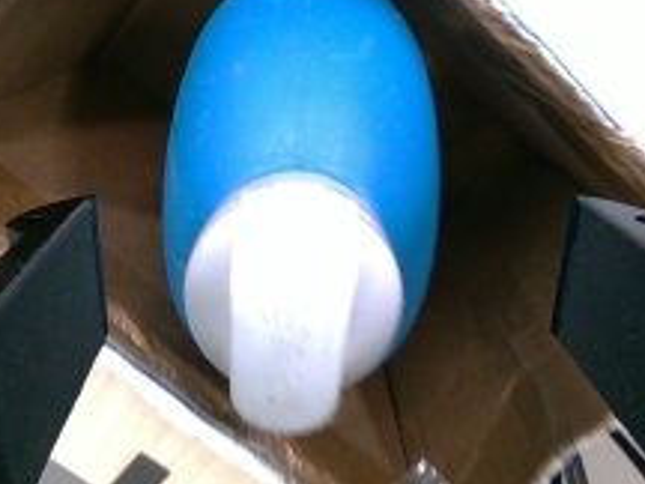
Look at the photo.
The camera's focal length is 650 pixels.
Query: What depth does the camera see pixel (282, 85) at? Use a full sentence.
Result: Looking through the camera, pixel (282, 85) is about 0.11 metres away.
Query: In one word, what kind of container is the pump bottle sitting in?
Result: Box
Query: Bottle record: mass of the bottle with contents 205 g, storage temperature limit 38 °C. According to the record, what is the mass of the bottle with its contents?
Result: 205 g
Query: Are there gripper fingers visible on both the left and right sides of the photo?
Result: Yes, there is one at each side.
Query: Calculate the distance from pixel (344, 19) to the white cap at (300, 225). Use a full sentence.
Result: The direct distance between pixel (344, 19) and the white cap at (300, 225) works out to 0.05 metres.
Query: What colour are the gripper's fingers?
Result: Black
